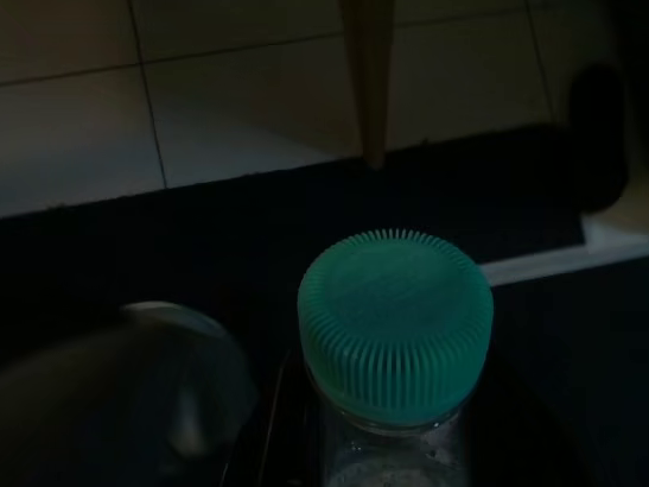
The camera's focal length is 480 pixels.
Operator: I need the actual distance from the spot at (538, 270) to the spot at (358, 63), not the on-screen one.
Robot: 37.2 cm
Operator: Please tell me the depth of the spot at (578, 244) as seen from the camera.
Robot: 61.7 cm
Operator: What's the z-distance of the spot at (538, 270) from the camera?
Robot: 61.3 cm
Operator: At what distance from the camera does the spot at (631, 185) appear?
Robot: 62.4 cm
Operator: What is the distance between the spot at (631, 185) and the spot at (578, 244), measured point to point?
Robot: 11.0 cm
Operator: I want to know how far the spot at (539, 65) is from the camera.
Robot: 63.7 cm
